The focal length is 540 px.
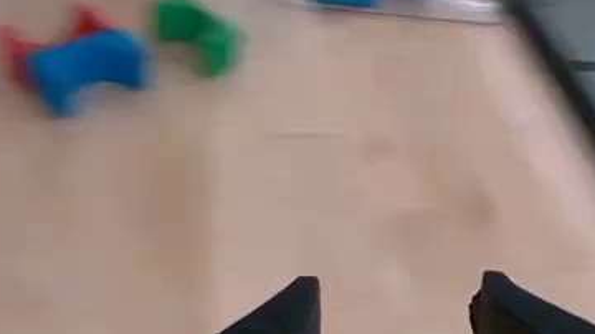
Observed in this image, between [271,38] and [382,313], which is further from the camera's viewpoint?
[271,38]

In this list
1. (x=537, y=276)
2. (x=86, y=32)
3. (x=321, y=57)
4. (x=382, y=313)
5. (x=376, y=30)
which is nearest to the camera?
(x=382, y=313)

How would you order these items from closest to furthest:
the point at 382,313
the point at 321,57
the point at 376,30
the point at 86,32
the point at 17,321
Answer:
the point at 17,321
the point at 382,313
the point at 86,32
the point at 321,57
the point at 376,30

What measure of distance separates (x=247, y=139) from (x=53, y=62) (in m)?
0.118

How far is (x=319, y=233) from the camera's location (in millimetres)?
311

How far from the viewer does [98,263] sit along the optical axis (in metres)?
0.275

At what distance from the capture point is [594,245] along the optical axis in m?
0.342

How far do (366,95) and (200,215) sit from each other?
0.168 m

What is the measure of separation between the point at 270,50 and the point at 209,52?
0.065 meters

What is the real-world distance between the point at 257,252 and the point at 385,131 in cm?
14.2

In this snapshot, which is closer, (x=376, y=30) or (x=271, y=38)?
(x=271, y=38)

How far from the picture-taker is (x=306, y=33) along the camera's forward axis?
1.464ft

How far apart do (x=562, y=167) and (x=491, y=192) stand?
77 mm

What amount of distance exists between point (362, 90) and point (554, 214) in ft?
0.545

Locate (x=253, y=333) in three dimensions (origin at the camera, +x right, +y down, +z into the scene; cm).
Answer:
(-0.6, 2.4, 7.7)

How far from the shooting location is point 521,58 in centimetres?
48.7

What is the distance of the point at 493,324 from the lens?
0.290ft

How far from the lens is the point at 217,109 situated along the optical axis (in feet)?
1.200

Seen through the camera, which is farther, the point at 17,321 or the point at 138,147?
the point at 138,147

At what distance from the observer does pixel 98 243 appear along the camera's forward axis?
282 millimetres

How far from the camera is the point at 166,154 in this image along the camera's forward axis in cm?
33.2

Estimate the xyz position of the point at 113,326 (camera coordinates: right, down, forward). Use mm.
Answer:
(-85, 75, 254)

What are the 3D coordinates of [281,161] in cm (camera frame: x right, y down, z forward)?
(-0.9, -0.3, 34.5)
